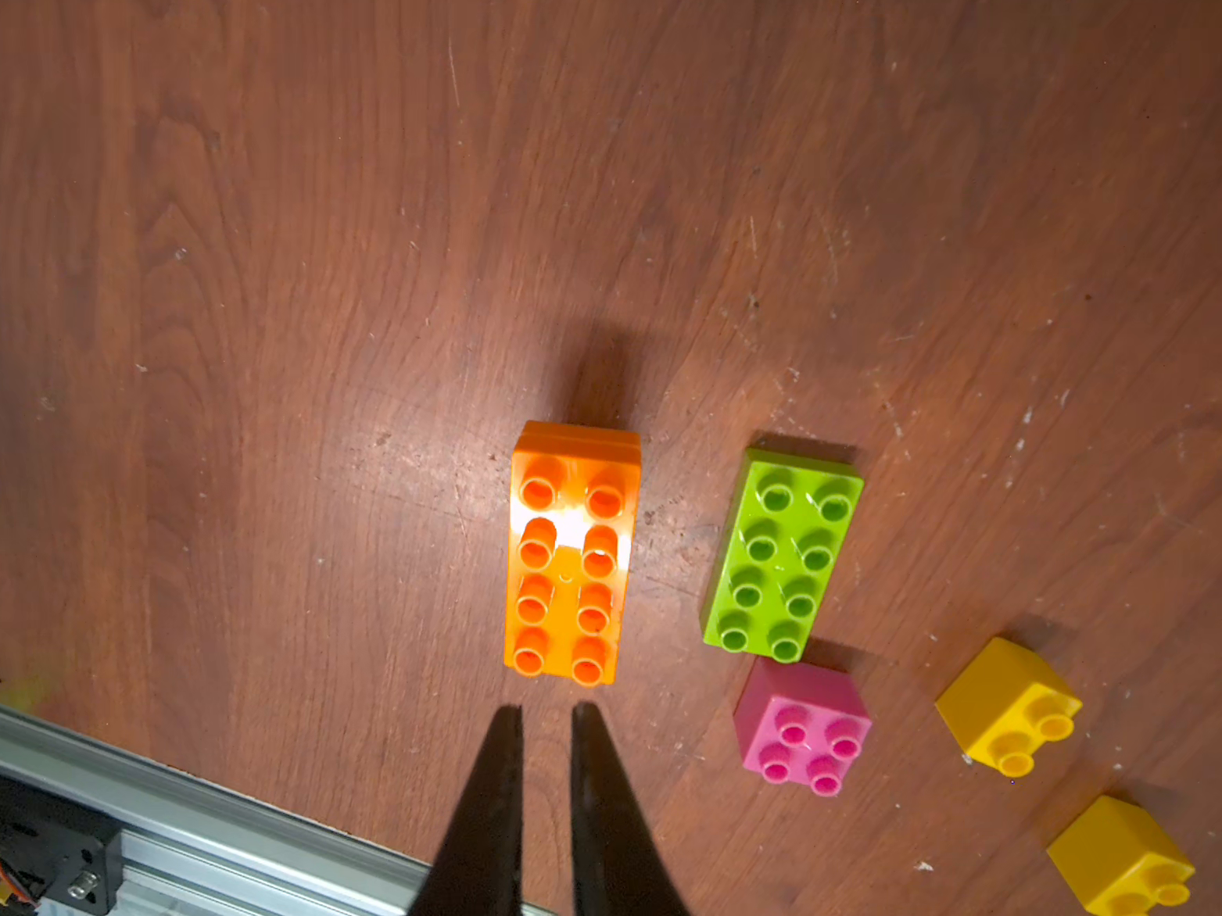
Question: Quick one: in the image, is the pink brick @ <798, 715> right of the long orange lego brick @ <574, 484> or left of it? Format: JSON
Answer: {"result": "right"}

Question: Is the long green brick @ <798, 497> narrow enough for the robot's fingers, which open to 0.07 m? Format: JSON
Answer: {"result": true}

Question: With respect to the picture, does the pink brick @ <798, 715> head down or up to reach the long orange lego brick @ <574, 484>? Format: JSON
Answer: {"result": "up"}

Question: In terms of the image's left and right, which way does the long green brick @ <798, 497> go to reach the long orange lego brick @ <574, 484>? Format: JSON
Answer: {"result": "left"}

